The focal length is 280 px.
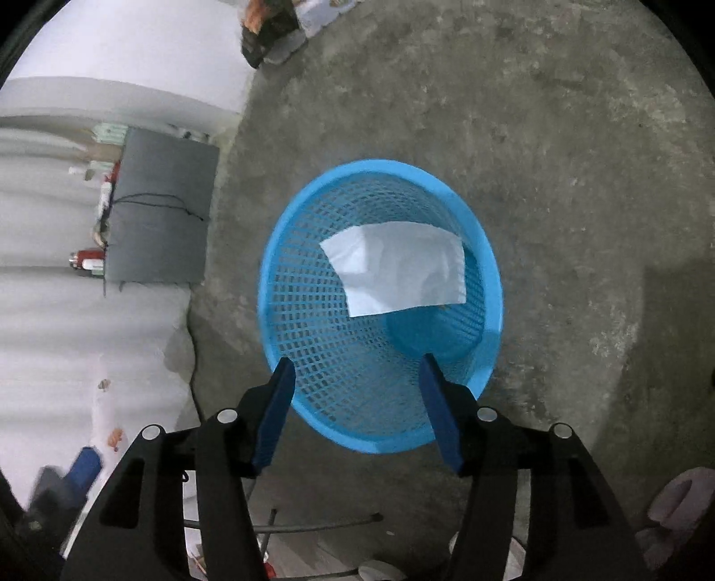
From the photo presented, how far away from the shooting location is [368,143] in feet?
1.51

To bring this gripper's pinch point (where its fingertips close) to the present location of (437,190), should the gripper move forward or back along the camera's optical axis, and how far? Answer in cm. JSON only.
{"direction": "forward", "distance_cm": 3.0}

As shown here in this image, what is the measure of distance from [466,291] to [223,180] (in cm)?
91.1

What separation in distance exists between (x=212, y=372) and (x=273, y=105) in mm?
952

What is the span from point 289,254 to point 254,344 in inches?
19.09

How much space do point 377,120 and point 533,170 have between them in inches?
11.86

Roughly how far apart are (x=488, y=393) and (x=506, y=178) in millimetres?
301

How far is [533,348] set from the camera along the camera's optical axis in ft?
0.98

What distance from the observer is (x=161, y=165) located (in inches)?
28.29

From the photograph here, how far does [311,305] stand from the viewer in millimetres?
333

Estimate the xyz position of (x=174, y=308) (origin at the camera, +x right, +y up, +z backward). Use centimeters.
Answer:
(-75.9, -5.3, -98.6)

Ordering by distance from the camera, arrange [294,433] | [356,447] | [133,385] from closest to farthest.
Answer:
[356,447] → [294,433] → [133,385]

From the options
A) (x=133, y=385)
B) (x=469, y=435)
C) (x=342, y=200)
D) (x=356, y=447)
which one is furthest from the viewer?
(x=133, y=385)

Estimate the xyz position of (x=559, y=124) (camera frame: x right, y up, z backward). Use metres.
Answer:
(0.291, 0.242, -0.250)

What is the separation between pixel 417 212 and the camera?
0.27 m

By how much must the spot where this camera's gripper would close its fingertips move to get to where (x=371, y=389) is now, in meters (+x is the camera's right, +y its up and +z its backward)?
(0.018, -0.070, -0.172)

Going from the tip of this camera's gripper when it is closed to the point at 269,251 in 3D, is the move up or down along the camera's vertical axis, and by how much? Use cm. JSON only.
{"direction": "up", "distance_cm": 8.4}

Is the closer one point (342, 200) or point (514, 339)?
point (342, 200)

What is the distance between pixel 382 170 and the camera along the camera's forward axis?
186 millimetres

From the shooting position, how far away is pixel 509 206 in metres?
0.32

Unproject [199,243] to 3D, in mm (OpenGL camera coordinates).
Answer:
(-575, 193, -899)

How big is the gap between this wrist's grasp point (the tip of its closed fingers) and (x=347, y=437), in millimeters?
124

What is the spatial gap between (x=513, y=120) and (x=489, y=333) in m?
0.36

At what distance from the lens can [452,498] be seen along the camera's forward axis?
361 mm

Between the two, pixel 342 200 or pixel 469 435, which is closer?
pixel 469 435

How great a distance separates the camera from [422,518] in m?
0.39
